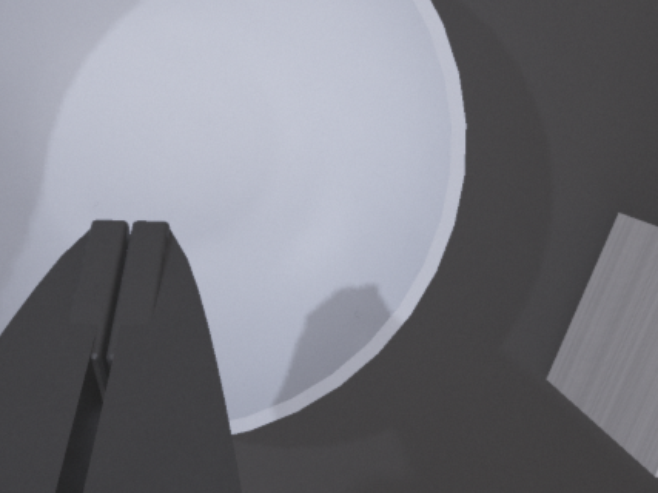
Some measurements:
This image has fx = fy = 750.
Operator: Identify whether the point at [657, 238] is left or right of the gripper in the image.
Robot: Right.
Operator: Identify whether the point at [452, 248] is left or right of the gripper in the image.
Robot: Right.
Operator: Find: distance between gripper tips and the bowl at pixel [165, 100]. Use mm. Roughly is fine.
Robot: 56 mm.
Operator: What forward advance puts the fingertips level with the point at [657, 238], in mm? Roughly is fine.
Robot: 36 mm.
